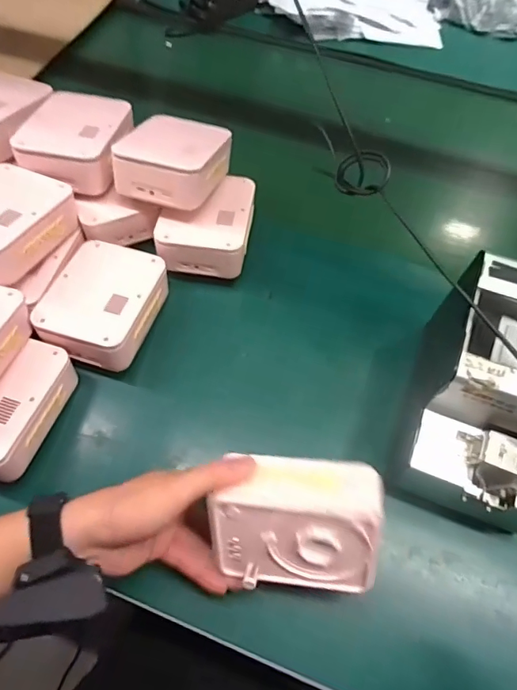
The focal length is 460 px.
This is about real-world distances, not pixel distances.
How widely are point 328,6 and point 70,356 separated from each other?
29.93 inches

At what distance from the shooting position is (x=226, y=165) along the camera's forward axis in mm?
555

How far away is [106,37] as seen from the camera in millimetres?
768

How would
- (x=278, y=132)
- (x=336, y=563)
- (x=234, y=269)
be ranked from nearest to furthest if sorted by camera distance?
(x=336, y=563), (x=234, y=269), (x=278, y=132)

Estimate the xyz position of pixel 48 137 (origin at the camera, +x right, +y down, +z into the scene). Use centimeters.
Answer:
(-22.3, -22.0, 48.9)

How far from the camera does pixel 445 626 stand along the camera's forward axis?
15.90 inches

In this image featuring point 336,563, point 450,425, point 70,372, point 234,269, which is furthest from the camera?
point 234,269

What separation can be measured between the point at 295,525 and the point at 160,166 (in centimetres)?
36.5

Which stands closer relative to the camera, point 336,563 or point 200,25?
point 336,563

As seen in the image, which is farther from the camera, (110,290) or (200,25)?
(200,25)

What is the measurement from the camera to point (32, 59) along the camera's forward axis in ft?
2.58

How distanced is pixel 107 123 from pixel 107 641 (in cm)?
58.0

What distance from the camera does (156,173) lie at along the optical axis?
18.67 inches

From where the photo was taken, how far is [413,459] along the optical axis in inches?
14.93

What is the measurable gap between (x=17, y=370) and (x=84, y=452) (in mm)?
103

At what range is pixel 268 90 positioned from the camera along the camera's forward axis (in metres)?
0.86

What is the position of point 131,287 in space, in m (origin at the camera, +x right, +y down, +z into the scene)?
(-0.131, -0.059, 0.475)

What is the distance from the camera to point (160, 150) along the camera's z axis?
0.49 m

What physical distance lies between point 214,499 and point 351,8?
0.84 metres

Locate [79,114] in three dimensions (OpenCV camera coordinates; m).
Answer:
(-0.202, -0.260, 0.522)

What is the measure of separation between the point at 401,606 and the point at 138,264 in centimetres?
41.0

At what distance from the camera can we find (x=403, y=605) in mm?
403

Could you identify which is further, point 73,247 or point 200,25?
point 200,25
